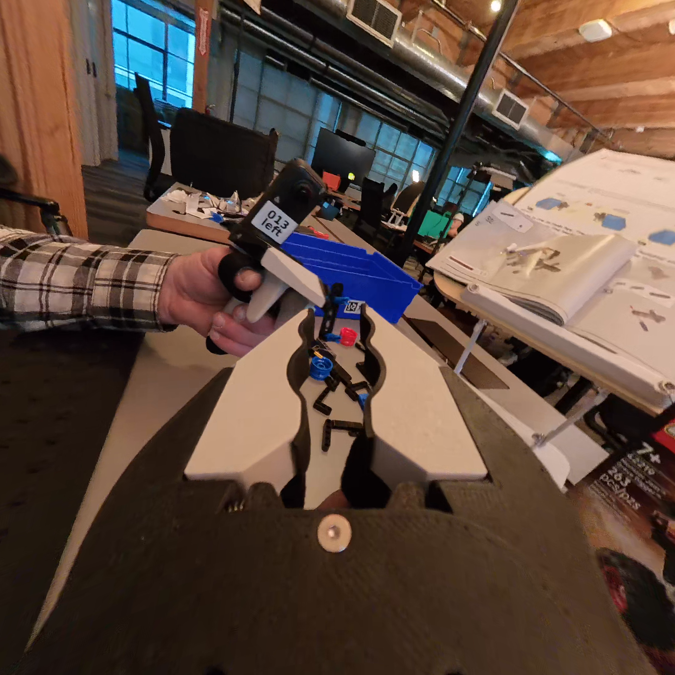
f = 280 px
- depth of the surface at (165, 323): 29.8 centimeters
- estimated depth of the surface at (663, 590): 19.8 centimeters
- the surface at (52, 356)/the surface at (381, 44) closer to camera: the surface at (52, 356)
- sensor-to-surface at (181, 564) distance: 4.5 centimeters
- the surface at (122, 51) vs the surface at (606, 303) farther: the surface at (122, 51)
